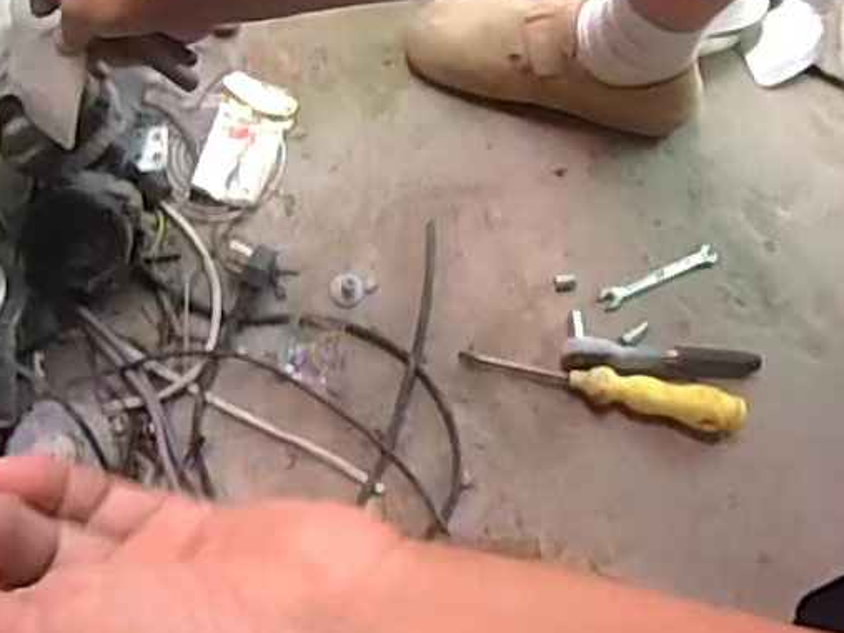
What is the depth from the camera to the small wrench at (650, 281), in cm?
75.5
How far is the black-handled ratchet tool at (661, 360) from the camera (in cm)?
72.3
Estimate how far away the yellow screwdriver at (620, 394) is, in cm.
70.9
